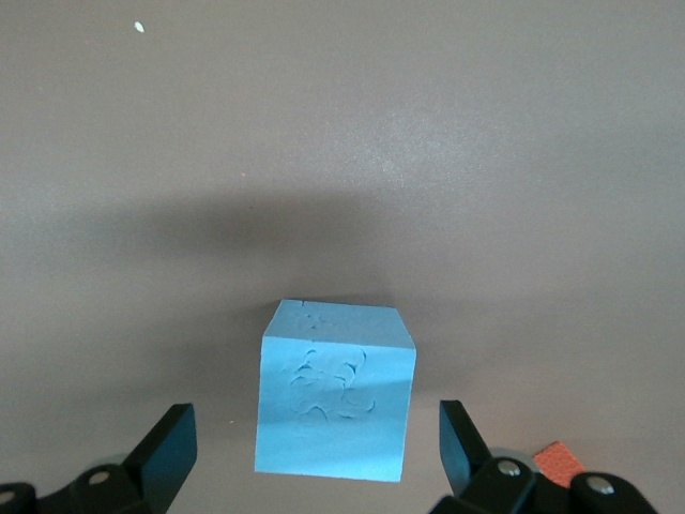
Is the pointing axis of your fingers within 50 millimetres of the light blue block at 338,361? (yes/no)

Yes.

